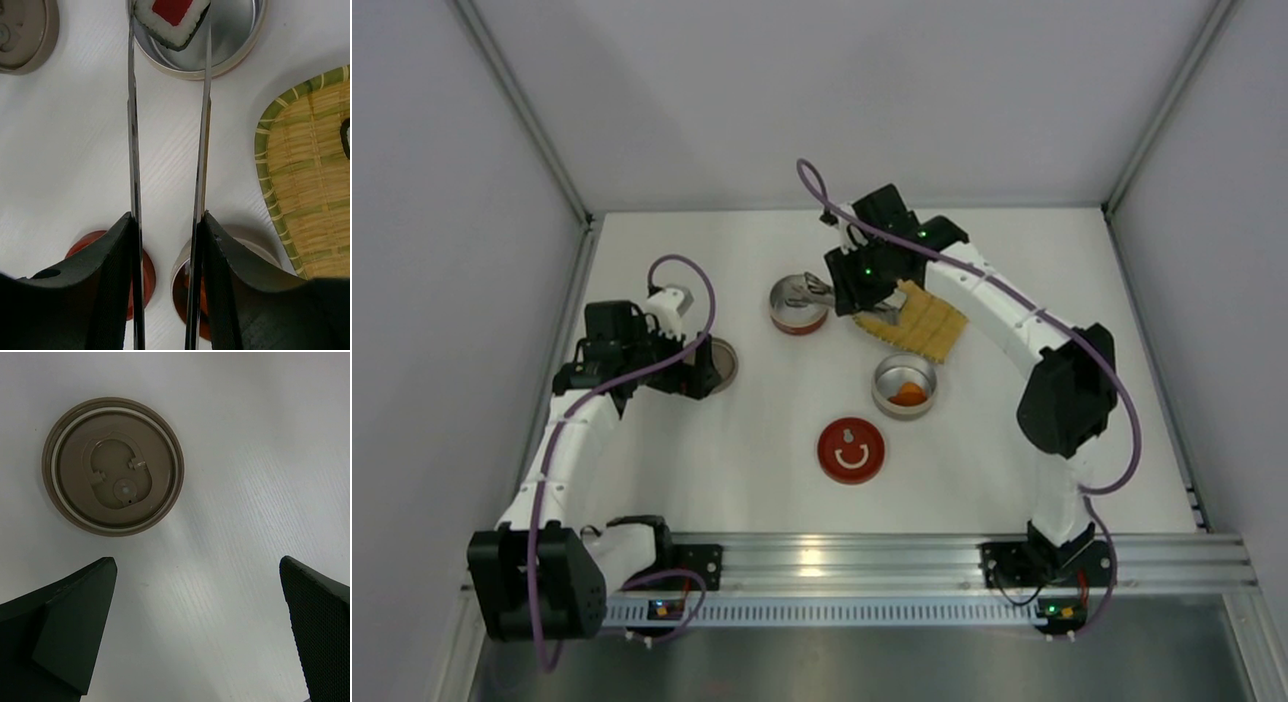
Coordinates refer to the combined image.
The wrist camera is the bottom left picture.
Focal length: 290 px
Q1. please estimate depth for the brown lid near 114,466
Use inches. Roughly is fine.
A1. approximately 10in

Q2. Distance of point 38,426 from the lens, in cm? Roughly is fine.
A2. approximately 25cm

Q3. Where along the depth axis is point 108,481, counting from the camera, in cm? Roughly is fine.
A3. approximately 25cm

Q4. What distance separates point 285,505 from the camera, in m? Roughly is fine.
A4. approximately 0.28m

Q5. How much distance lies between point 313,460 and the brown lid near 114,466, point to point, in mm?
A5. approximately 195mm

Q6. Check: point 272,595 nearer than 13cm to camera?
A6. nope

